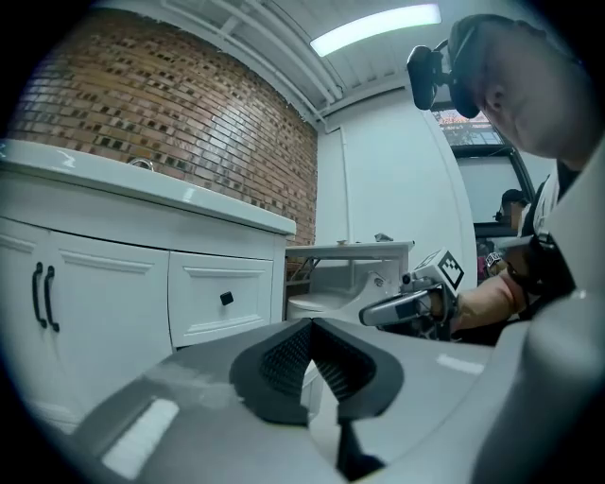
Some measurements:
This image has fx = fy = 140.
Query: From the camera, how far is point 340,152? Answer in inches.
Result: 57.7
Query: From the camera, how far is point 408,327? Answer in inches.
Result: 6.8
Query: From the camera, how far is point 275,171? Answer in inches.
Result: 42.3
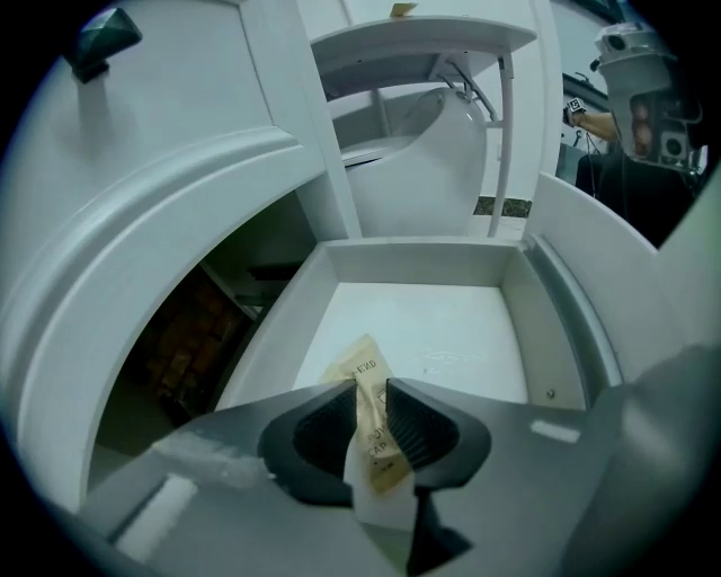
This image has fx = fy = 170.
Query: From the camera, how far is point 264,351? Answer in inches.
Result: 5.1
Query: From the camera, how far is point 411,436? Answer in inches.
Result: 2.9
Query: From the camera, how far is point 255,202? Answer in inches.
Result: 3.3
